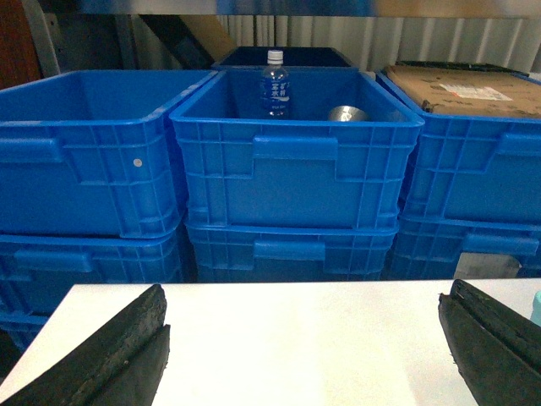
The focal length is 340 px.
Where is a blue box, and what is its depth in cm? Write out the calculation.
Pixel: (308, 171)
Edges: (182, 149), (412, 149)
Size in the image = 412 − 182 = 230 px
Actual size ≈ 29.1 cm
Depth = focal length × actual size ÷ size in the image = 340 × 29.1 ÷ 230 = 43.0 cm
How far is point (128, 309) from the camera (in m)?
0.085
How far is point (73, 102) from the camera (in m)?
0.694
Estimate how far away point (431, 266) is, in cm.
57.0
